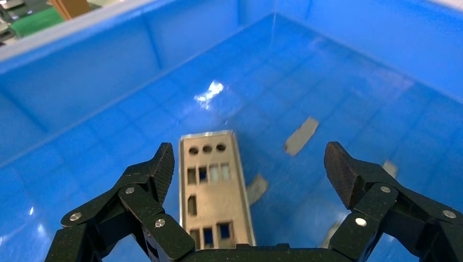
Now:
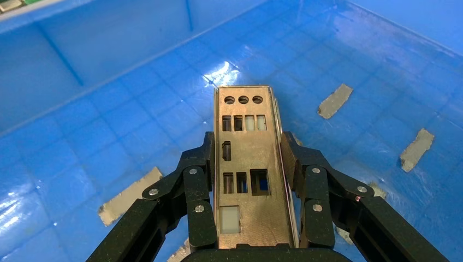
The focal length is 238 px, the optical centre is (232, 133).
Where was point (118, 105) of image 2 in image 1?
[84, 150]
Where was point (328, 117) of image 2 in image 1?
[295, 154]
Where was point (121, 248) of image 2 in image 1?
on the gripper
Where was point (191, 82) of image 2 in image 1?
[159, 122]
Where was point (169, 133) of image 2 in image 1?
hidden
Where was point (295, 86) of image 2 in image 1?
[262, 122]
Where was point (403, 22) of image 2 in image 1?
[367, 51]
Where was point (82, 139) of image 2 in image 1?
[44, 189]
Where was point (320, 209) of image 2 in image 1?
on the gripper
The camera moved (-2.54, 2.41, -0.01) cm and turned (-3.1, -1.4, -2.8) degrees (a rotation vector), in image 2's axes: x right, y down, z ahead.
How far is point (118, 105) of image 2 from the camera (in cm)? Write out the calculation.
Same point in image 1: (84, 150)
Lens distortion: small
Without the rotation = (84, 150) rotated by (3.1, 1.4, 2.8) degrees = (92, 130)
Disparity in x = 92 - 118 = -26 px
Pixels from centre = 92 - 232 = -140 px
Depth = (focal length * move right - pixels from centre * move ahead) / disparity = (238 * (-2.54) - (-140) * (-0.01)) / (-26) = (-604.52 - 1.4) / (-26) = -605.92 / (-26) = 23.3 cm
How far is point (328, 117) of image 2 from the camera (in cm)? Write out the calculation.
Same point in image 1: (295, 154)
Lens distortion: small
Without the rotation = (295, 154) rotated by (3.1, 1.4, 2.8) degrees = (300, 144)
Disparity in x = 300 - 328 = -28 px
Pixels from centre = 300 - 232 = 68 px
Depth = (focal length * move right - pixels from centre * move ahead) / disparity = (238 * (-2.54) - 68 * (-0.01)) / (-28) = (-604.52 - (-0.68)) / (-28) = -603.84 / (-28) = 21.6 cm
